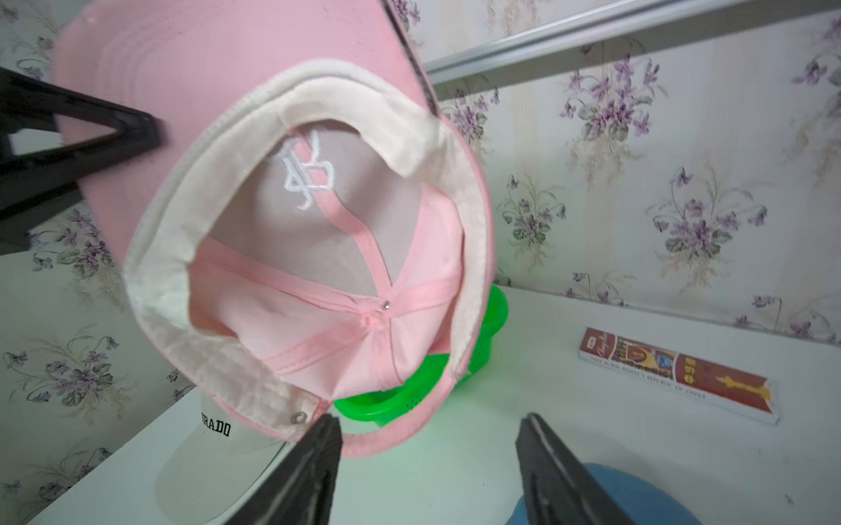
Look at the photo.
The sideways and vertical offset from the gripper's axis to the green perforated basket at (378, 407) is 2.0 inches to the left and 7.6 inches down.
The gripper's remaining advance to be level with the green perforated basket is 6.3 inches.
